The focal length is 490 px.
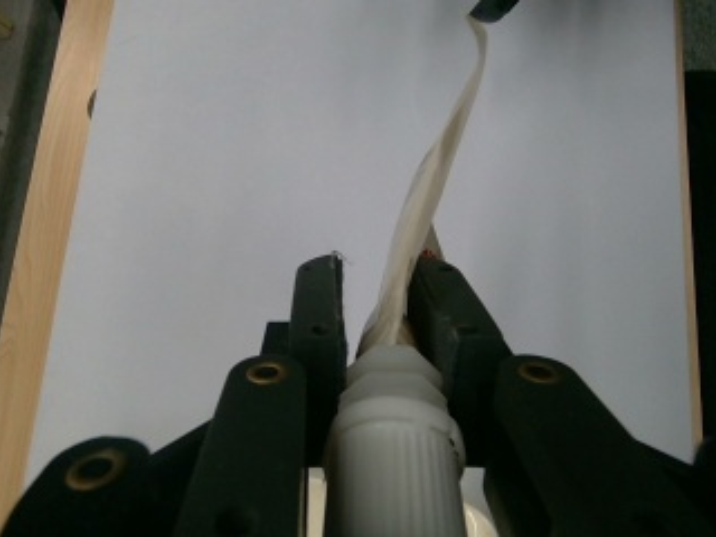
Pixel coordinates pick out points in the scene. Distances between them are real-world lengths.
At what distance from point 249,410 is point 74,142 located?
50.6 centimetres

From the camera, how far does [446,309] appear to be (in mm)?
90

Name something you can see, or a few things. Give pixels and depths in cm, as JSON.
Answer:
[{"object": "stiff ribbed white spout", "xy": [394, 437], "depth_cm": 7.1}]

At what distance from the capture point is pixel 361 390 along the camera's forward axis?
8.0cm

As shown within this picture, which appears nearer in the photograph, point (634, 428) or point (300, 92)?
point (634, 428)

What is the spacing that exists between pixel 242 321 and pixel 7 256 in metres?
1.218

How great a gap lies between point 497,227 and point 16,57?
1609 millimetres

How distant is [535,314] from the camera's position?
33.2 centimetres

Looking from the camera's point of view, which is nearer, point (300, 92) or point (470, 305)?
point (470, 305)

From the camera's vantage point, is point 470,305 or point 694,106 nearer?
point 470,305

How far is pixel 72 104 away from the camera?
479 mm

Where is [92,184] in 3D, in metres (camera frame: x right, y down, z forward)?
(-0.248, -0.079, 0.437)

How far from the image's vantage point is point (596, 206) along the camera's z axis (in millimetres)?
336

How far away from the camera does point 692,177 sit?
388 millimetres

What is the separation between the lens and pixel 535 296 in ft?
1.095

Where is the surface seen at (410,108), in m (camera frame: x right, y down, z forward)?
(0.040, -0.124, 0.379)

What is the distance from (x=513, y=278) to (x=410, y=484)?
292 millimetres

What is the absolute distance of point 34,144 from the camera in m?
1.290
